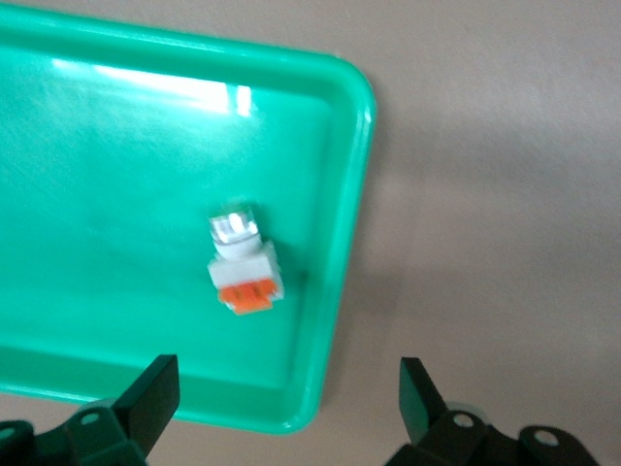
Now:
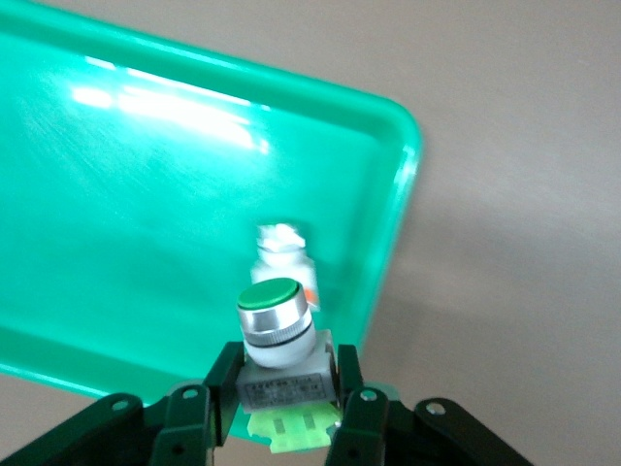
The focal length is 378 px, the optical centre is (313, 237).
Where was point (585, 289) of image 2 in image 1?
[572, 242]
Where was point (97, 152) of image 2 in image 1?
[23, 153]
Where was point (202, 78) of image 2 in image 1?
[118, 55]
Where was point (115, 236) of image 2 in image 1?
[64, 240]
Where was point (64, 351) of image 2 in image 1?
[38, 361]
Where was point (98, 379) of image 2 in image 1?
[79, 384]
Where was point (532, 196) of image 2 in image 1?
[508, 147]
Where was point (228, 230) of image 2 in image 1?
[181, 221]
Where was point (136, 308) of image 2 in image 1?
[102, 311]
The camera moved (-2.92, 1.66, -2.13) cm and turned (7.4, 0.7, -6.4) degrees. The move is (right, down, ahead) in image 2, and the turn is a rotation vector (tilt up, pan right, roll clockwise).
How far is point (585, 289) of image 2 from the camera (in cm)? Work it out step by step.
Same point in image 1: (572, 242)
Lens distortion: small
Without the rotation = (572, 242) rotated by (-7.4, -0.7, 6.4) degrees = (564, 320)
Shift in y = 320 - 289 = 31 px
Pixels from centre = 320 - 237 = 83 px
Depth = (focal length * move down - pixels from centre * move ahead) / shift = (378 * 1.66 - 83 * (-2.13)) / 31 = (627.48 - (-176.79)) / 31 = 804.27 / 31 = 25.9 cm
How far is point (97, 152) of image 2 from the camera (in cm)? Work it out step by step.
Same point in image 1: (23, 153)
Lens distortion: small
Without the rotation = (23, 153) rotated by (-7.4, -0.7, 6.4) degrees = (31, 171)
Shift in x = 31 - 97 = -66 px
Pixels from centre = 31 - 313 = -282 px
Depth = (focal length * move right - pixels from centre * move ahead) / shift = (378 * (-2.92) - (-282) * (-2.13)) / (-66) = (-1103.76 - 600.66) / (-66) = -1704.42 / (-66) = 25.8 cm
